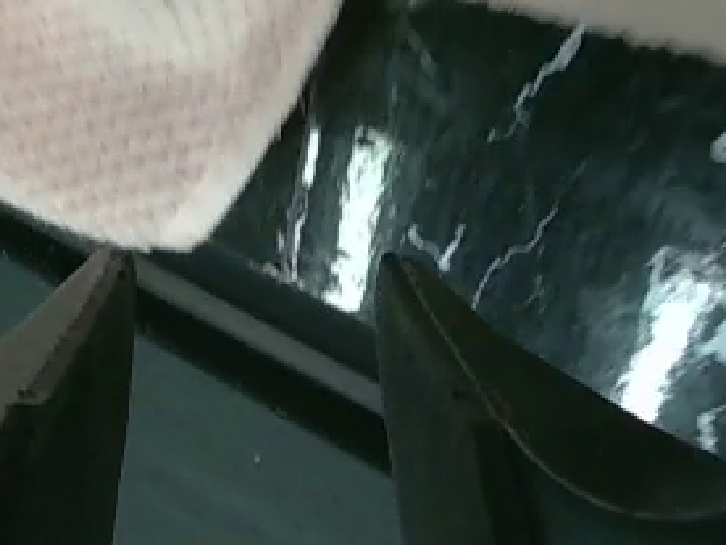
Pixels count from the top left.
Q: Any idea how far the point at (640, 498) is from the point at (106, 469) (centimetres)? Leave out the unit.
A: 8.0
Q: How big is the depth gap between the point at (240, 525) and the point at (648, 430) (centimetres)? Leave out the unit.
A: 18.8
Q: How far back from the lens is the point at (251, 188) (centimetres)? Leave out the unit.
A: 20.3
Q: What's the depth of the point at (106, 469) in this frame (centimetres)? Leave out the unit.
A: 13.0
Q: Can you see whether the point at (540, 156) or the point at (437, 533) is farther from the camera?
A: point at (540, 156)
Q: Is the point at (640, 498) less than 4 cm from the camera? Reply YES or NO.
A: NO.
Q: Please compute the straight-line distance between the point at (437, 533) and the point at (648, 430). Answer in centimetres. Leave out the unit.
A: 2.9
